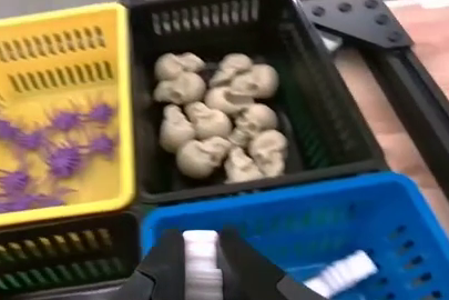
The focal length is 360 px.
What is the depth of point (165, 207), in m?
0.15
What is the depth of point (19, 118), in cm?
25.2
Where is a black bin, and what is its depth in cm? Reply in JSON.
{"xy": [247, 20], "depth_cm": 24.6}
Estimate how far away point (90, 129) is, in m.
0.24
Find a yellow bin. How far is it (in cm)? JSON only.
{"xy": [32, 62], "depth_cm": 24.9}
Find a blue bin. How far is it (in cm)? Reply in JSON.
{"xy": [308, 223], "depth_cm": 16.1}
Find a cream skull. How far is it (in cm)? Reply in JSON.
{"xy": [210, 119], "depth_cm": 21.9}
